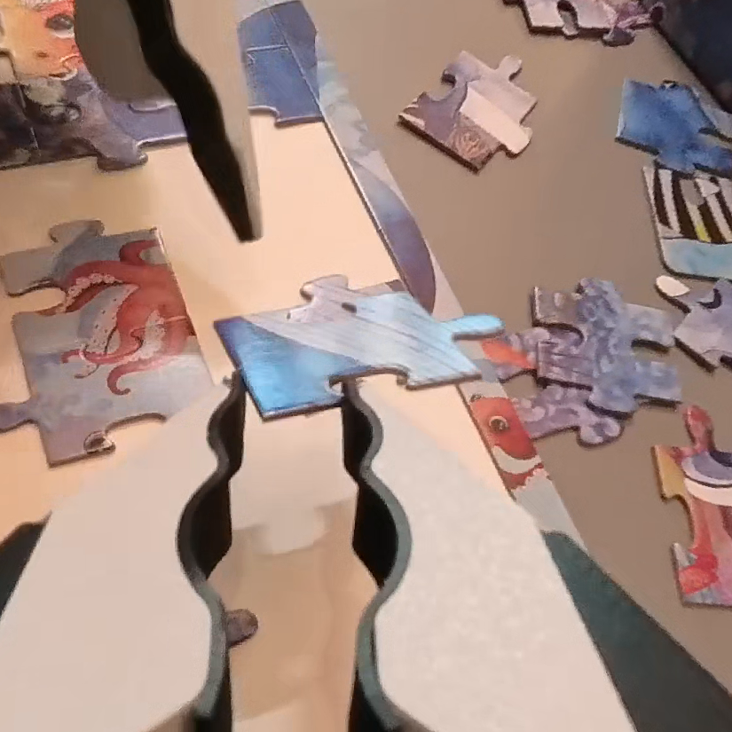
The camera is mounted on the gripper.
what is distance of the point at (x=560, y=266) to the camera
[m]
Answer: 0.250 metres.
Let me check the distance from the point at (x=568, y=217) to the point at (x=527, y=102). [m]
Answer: 0.052 metres.
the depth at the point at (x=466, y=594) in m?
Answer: 0.083 metres.
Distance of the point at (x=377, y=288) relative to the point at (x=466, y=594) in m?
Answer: 0.151 metres.
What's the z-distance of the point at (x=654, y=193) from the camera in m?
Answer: 0.276 metres.
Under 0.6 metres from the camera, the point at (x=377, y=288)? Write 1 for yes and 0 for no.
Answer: 1
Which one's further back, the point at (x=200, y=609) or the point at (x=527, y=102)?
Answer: The point at (x=527, y=102).
